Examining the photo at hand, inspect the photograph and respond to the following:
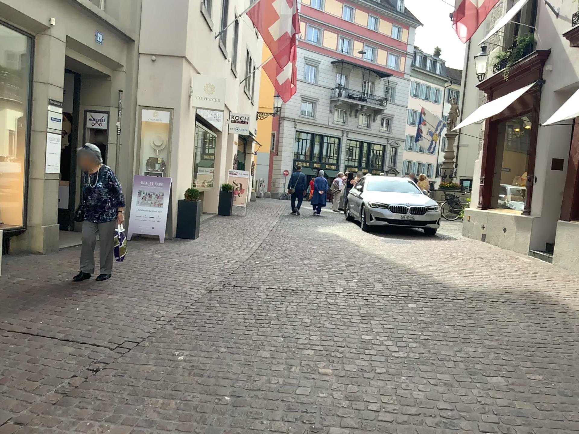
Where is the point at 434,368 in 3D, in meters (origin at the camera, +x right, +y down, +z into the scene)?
(1.02, 1.03, 3.28)

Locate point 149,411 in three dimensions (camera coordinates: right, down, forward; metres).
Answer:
(-0.74, 1.06, 2.62)

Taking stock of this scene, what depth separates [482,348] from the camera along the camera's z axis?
145 inches

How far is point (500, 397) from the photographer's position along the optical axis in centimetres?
287

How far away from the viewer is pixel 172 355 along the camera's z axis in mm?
3414

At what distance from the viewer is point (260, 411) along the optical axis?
2633mm

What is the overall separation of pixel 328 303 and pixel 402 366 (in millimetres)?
1647

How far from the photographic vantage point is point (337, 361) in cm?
337

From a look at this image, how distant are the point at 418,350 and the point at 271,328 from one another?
1.21m

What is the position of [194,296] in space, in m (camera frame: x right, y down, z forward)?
(-0.94, 0.82, 5.00)

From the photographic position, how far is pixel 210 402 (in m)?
2.73

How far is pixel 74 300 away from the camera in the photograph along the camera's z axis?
14.8 ft

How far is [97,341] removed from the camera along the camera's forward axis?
142 inches

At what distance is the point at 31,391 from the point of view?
279cm
